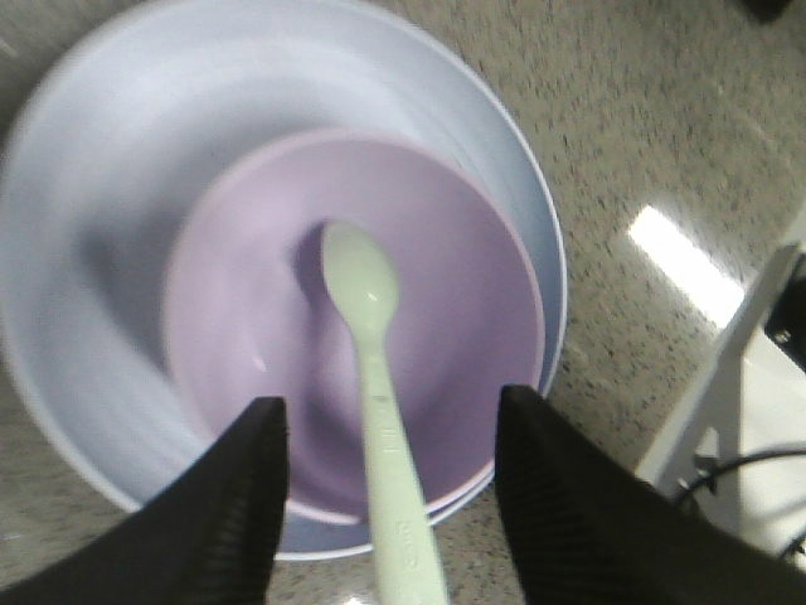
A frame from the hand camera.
Query: Robot, how far forward along the approach axis is the spoon located at (359, 271) from your fingertips in inches? Digits only.
Result: 4.4
Query: sideways offset the spoon located at (359, 271) vs gripper
(in inches) Digits only. Use signs: + is right.
Result: -0.4
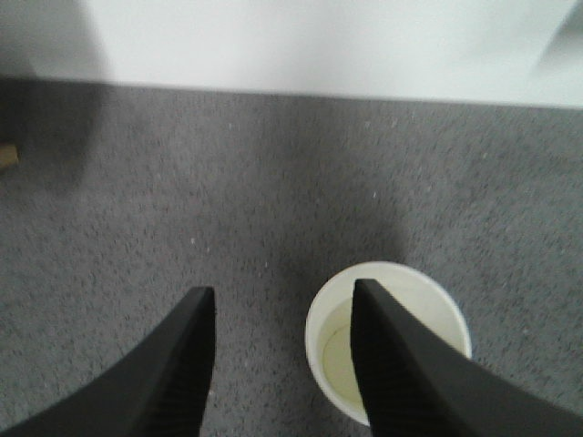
Query: Robot, how far forward along the approach axis is the cup located at (425, 299) from your fingertips in inches? Digits only.
Result: 5.1
Query: sideways offset the cup located at (425, 299) vs gripper
(in inches) Digits only. Count right as positive.
Result: 3.5
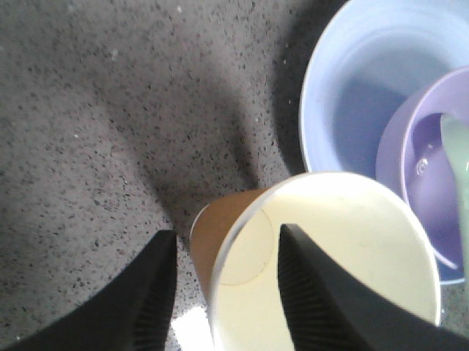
Query: Robot, how far forward along the approach axis is the bowl located at (412, 164) from your fingertips in inches? Digits only.
Result: 6.0
Query: sideways offset the bowl located at (412, 164) vs gripper
(in inches) Digits only. Positive means right.
Result: 5.6
